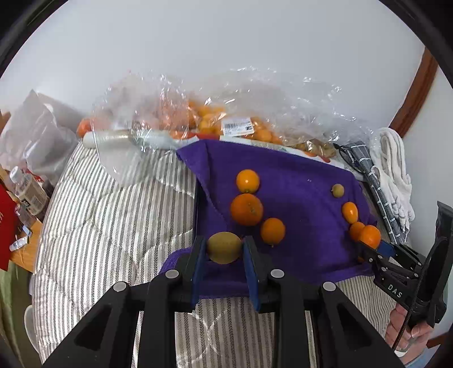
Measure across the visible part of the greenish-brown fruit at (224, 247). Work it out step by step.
True span ≈ 2.3 cm
Edges: (224, 231), (224, 264)
Span in pixels = 264 - 231 = 33 px
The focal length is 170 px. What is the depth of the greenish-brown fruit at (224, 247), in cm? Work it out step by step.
Depth = focal length · true span / span in pixels = 170 · 2.3 / 33 = 11.8 cm
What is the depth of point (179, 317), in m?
0.144
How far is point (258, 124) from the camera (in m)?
0.307
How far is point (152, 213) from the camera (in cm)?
20.5
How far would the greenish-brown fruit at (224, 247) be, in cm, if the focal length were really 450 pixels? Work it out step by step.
Depth = focal length · true span / span in pixels = 450 · 2.3 / 33 = 31.4 cm
